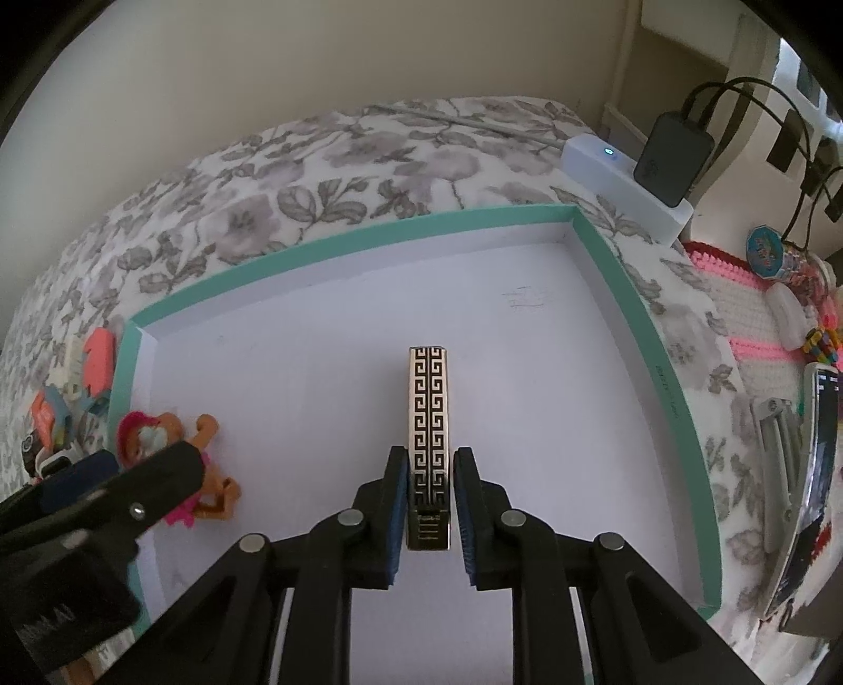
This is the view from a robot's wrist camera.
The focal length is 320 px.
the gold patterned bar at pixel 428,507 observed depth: 0.109 m.
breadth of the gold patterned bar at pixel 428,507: 0.015 m.
